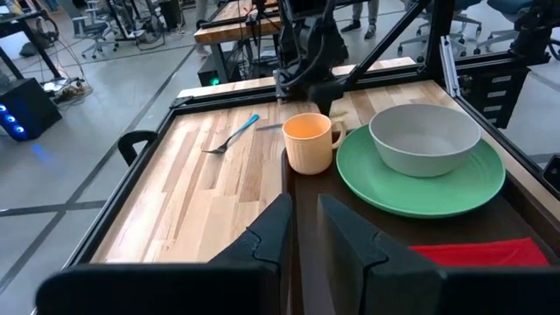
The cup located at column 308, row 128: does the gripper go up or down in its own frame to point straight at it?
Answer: Go down.
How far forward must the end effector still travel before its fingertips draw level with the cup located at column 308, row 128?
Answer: Something like 0.426 meters.
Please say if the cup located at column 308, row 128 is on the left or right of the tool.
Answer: Right!
